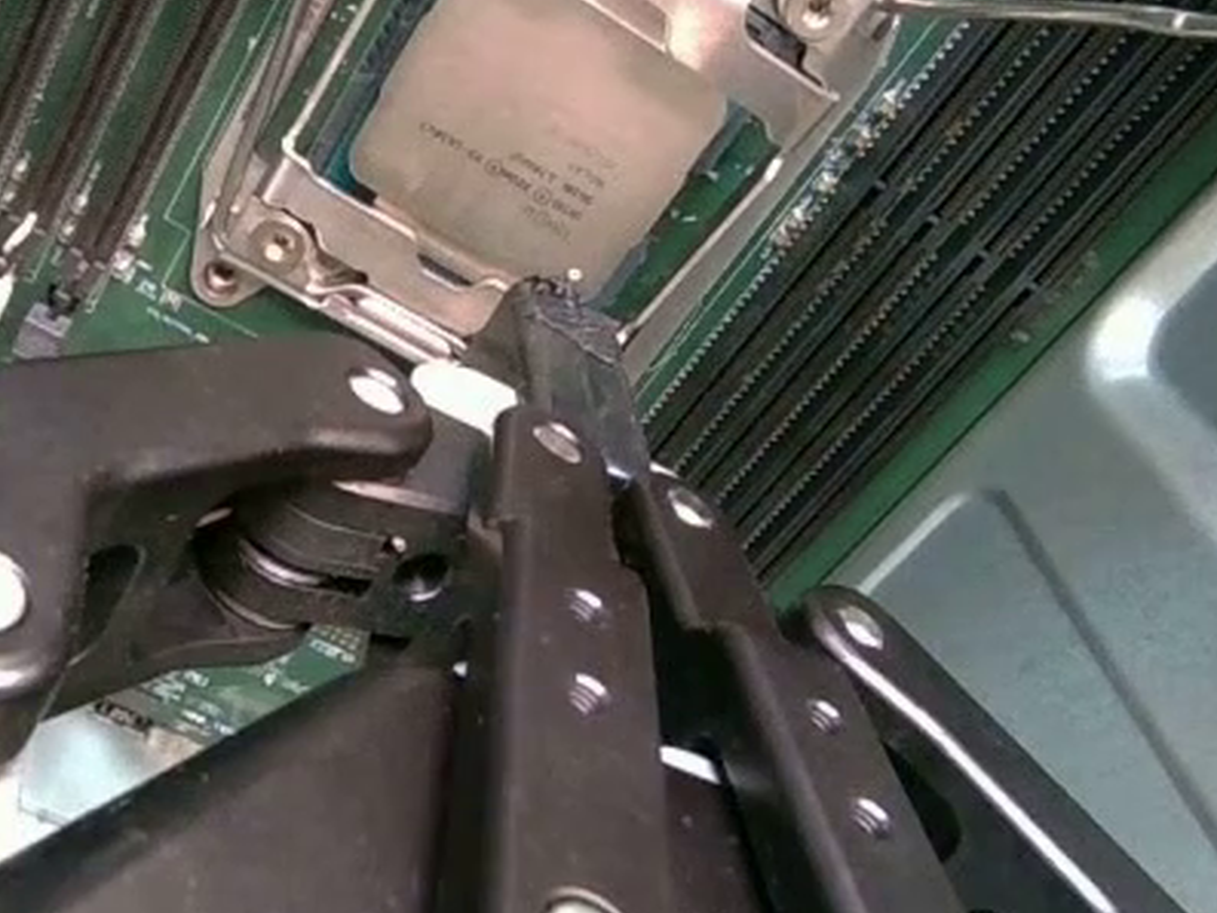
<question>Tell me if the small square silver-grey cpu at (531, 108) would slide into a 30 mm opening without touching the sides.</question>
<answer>Nope.</answer>
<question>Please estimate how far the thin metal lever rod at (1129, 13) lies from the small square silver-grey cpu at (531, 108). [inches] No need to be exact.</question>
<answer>Close to 3 in.</answer>
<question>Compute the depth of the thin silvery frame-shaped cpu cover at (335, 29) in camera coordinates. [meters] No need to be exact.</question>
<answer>0.17 m or so.</answer>
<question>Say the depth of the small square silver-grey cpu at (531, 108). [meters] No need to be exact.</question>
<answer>About 0.17 m.</answer>
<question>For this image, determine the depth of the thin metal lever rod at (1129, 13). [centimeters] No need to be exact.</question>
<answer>12 cm.</answer>
